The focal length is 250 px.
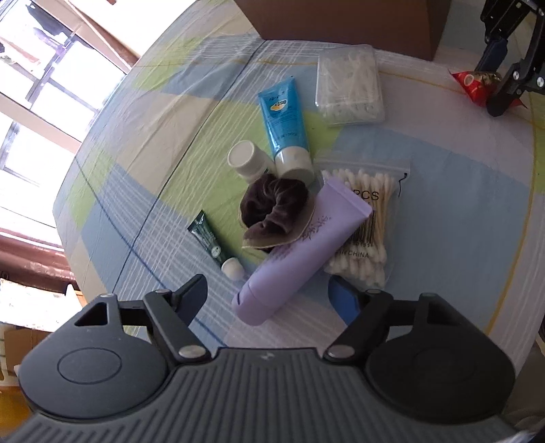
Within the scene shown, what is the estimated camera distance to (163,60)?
445 mm

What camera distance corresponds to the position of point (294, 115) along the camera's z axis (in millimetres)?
210

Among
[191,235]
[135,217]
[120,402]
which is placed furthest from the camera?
[135,217]

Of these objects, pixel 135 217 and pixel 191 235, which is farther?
pixel 135 217

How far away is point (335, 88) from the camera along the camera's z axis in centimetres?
18.9

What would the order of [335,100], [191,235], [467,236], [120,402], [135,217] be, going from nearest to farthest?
[120,402]
[467,236]
[335,100]
[191,235]
[135,217]

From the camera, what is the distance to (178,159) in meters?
0.29

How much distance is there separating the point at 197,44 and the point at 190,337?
1.683 ft

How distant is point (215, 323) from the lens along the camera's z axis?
7.86 inches

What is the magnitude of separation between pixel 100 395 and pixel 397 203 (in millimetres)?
190

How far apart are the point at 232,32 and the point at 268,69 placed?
17.5 centimetres

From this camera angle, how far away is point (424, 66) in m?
0.18

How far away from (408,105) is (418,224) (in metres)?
0.11

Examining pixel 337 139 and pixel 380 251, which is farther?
pixel 337 139

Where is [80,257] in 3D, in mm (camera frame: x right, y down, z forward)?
(-318, 67, 343)

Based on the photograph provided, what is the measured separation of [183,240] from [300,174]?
137 mm

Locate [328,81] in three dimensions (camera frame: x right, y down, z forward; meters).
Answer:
(0.053, -0.119, 0.195)

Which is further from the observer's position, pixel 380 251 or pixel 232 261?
pixel 232 261

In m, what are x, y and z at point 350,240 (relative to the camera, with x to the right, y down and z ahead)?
(0.050, 0.013, 0.148)

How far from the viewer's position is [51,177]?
1170mm

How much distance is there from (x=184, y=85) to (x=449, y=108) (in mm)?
366

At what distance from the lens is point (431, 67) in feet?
0.59

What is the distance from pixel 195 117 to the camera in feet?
1.00
